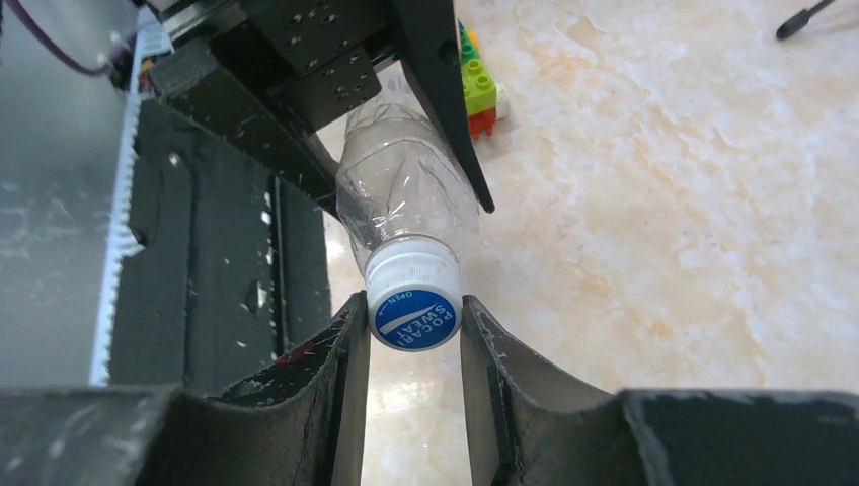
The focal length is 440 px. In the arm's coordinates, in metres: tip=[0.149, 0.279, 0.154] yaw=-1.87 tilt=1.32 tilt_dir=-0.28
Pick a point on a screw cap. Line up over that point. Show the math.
Screw cap: pixel (413, 312)
Going straight down, the gripper lands at: (418, 306)
Offset right in the picture: about 0.001 m
Offset up in the picture: about -0.007 m
Picture right, in the arm's axes = (cos(yaw), sin(yaw)) = (cos(-1.87), sin(-1.87)) = (-0.295, -0.956)
Picture up, in the arm's axes = (-sin(yaw), cos(yaw)) = (0.956, -0.295)
Move = offset right * picture right + offset up * picture up = 0.001 * (-0.295, -0.956) + (-0.007) * (0.956, -0.295) = (-0.007, 0.001) m
Target = tip + move = (0.149, 0.279) + (-0.007, 0.001) = (0.142, 0.280) m
Distance to move = sqrt((-0.007)^2 + 0.001^2) = 0.007 m
Lined up before the move (within 0.02 m)? 0.007 < 0.02, so yes
